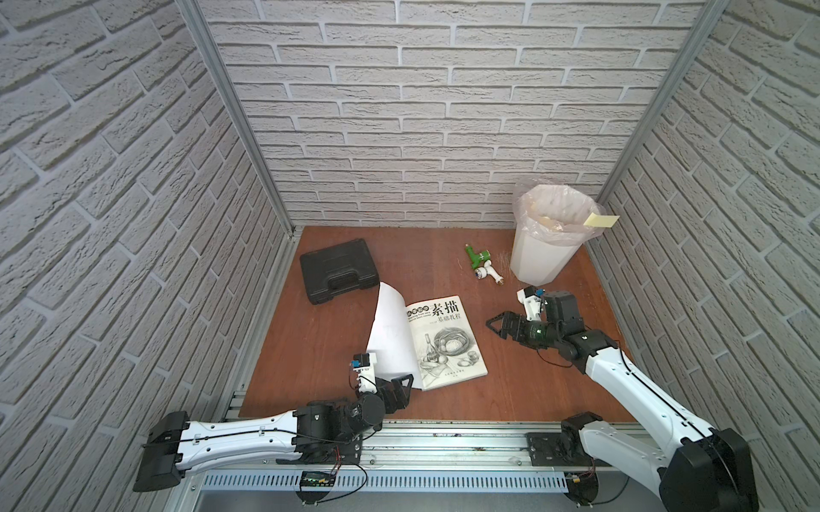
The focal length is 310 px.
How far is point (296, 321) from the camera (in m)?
0.980
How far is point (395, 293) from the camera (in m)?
0.896
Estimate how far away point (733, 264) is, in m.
0.664
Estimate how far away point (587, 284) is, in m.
1.074
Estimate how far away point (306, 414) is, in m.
0.595
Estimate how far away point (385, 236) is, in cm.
121.1
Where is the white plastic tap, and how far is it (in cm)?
(487, 269), 108.3 cm
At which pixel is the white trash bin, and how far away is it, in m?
(549, 234), 0.843 m
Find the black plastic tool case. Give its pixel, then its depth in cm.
(329, 273), 102.1 cm
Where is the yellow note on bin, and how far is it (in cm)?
(595, 221), 87.8 cm
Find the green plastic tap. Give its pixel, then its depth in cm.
(478, 260), 111.7 cm
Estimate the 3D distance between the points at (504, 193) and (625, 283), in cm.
50.5
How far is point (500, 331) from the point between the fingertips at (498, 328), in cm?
9.4
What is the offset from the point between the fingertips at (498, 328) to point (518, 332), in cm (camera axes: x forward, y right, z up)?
-10.7, 2.1, 1.5
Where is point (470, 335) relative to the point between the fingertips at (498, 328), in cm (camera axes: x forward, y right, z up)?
9.9, -6.0, -4.1
